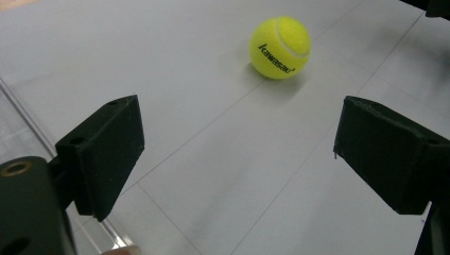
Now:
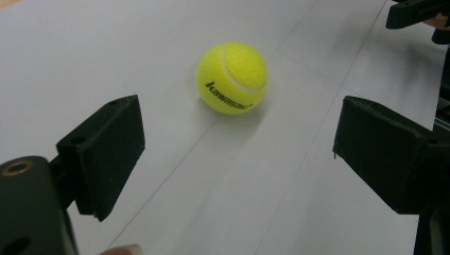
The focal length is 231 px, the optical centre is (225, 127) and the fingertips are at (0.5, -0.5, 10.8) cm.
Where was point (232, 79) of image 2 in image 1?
[282, 42]
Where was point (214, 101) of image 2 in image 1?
[264, 62]
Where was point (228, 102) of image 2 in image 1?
[275, 63]
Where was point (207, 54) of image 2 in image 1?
[262, 24]
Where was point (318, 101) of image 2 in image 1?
[351, 83]
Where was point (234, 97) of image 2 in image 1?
[281, 58]
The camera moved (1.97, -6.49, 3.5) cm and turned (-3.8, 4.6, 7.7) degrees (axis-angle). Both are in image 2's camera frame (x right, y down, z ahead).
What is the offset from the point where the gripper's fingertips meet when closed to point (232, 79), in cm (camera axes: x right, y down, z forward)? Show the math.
Match in image 1: (282, 42)
Lens distortion: small
Without the rotation = (282, 42) rotated by (3.8, -4.6, -7.7) degrees = (251, 20)
Disparity in y = 20 - 79 = -59 px
Pixels from centre = 20 - 127 = -107 px
Depth = (focal length · move down - pixels from centre · move ahead) / disparity = (231 · (-6.49) - (-107) · 3.5) / (-59) = (-1499.19 - (-374.5)) / (-59) = -1124.69 / (-59) = 19.1 cm
Right of the camera = (x - centre x) · depth / focal length = (232 - 225) · 19.1 / 231 = 0.6 cm
Down from the camera = (y - centre y) · depth / focal length = (79 - 127) · 19.1 / 231 = -4.0 cm
Offset = (right, down, depth) - fingertips = (0.6, -4.0, 19.1) - (0.5, -0.5, 10.8) = (0.1, -3.5, 8.3) cm
Between the fingers? no
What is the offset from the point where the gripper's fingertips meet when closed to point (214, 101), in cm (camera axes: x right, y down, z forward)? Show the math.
Match in image 1: (264, 62)
Lens distortion: small
Without the rotation = (264, 62) rotated by (3.8, -4.6, -7.7) degrees = (236, 42)
Disparity in y = 42 - 101 = -59 px
Pixels from centre = 42 - 127 = -85 px
Depth = (focal length · move down - pixels from centre · move ahead) / disparity = (231 · (-6.49) - (-85) · 3.5) / (-59) = (-1499.19 - (-297.5)) / (-59) = -1201.69 / (-59) = 20.4 cm
Right of the camera = (x - centre x) · depth / focal length = (214 - 225) · 20.4 / 231 = -1.0 cm
Down from the camera = (y - centre y) · depth / focal length = (101 - 127) · 20.4 / 231 = -2.3 cm
Offset = (right, down, depth) - fingertips = (-1.0, -2.3, 20.4) - (0.5, -0.5, 10.8) = (-1.5, -1.8, 9.6) cm
Between the fingers? no
